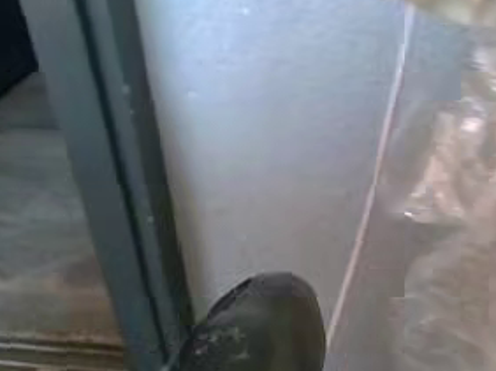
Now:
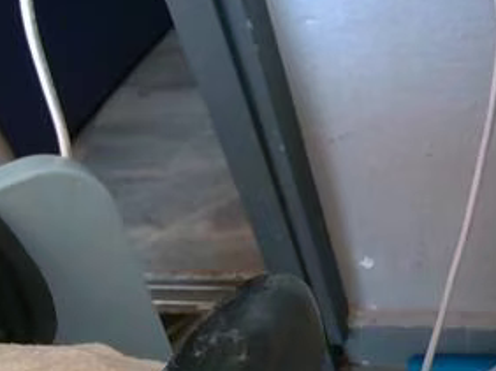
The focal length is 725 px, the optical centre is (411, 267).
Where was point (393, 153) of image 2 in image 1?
[266, 232]
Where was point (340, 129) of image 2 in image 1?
[213, 202]
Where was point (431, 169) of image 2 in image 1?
[304, 251]
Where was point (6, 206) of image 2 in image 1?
out of view
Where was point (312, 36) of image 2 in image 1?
[192, 108]
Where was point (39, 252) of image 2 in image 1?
out of view
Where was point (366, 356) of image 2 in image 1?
out of view
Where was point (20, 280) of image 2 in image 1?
out of view
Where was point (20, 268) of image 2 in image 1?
out of view
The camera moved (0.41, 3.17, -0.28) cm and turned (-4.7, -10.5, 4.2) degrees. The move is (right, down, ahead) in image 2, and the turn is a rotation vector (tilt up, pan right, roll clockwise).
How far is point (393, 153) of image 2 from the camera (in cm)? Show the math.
In image 1: (266, 232)
Lens distortion: small
Corrected for the turn = (266, 232) rotated by (4.7, 10.5, -4.2) degrees = (396, 179)
Disparity in y = 179 − 153 = 26 px
Pixels from centre = 179 − 267 = -88 px
Depth = (focal length × move down − pixels from centre × move ahead) / disparity = (725 × 3.17 − (-88) × (-0.28)) / 26 = (2298.25 − 24.64) / 26 = 2273.61 / 26 = 87.4 cm
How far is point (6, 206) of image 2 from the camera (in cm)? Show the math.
In image 1: out of view, so can't triangulate
Depth by eye ≈ 38.7 cm
